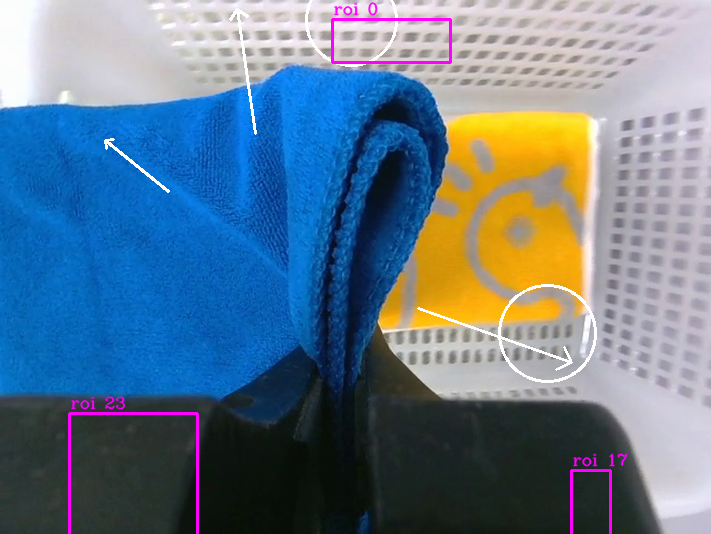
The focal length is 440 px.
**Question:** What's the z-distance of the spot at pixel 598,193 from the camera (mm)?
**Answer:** 291 millimetres.

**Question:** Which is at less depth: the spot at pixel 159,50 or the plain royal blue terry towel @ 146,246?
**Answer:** The plain royal blue terry towel @ 146,246.

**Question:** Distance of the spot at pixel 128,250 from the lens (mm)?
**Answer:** 162 millimetres.

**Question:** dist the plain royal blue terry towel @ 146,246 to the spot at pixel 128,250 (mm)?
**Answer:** 8 millimetres.

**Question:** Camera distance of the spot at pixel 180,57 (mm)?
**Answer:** 223 millimetres.

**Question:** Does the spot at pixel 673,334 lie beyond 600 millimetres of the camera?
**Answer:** Nope.

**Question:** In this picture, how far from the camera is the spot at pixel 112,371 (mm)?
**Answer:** 164 millimetres.

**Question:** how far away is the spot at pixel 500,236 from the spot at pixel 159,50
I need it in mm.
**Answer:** 219 millimetres.

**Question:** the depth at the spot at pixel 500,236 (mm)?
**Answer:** 282 millimetres.

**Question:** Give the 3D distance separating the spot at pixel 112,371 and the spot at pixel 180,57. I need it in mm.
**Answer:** 159 millimetres.

